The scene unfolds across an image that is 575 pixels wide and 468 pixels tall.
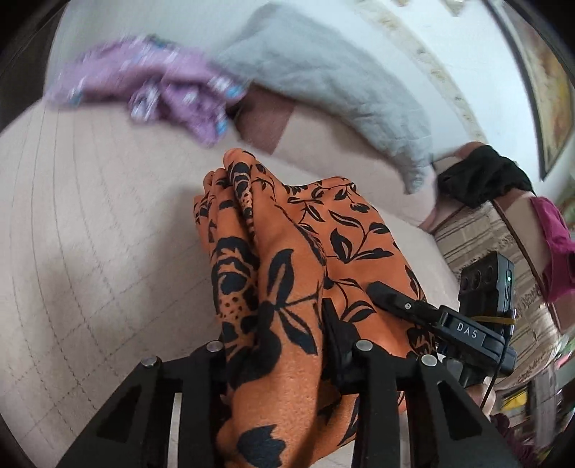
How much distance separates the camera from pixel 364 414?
0.153ft

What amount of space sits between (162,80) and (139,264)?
0.288 meters

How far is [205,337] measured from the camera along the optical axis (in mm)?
164

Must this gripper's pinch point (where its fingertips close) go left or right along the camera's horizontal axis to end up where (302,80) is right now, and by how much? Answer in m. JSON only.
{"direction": "right", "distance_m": 0.029}

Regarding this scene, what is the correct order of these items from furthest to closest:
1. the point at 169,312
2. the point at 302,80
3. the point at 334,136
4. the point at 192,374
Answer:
the point at 334,136 → the point at 302,80 → the point at 169,312 → the point at 192,374

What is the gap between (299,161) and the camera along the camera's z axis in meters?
0.492

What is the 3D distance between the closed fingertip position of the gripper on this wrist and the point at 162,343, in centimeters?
10.5

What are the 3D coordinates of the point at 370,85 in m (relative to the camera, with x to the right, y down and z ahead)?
(0.185, -0.359, 0.368)

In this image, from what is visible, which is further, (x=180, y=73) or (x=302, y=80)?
(x=302, y=80)

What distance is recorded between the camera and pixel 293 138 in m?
0.451

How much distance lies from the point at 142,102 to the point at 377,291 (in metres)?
0.410

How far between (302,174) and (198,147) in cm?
24.4

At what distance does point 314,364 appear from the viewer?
0.216ft

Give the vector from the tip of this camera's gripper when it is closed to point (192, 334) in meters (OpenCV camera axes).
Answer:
(-0.077, 0.037, 0.029)

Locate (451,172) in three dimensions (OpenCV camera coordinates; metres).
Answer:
(0.666, -0.302, 0.673)

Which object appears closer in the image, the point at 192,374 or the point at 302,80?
the point at 192,374

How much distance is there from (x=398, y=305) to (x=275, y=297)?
12.3cm

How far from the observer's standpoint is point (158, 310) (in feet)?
0.507

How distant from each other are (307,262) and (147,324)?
0.140 metres

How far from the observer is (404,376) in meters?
0.064

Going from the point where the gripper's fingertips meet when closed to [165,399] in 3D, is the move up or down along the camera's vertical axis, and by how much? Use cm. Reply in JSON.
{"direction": "down", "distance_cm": 2.0}

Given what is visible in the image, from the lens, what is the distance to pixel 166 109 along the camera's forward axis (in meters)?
0.270

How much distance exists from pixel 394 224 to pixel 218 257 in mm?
609

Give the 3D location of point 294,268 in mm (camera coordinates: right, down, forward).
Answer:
(3, 8, 89)

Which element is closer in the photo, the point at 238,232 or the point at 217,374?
the point at 217,374

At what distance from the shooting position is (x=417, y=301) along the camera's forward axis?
14.9cm

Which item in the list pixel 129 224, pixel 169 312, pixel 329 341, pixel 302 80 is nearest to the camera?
pixel 329 341
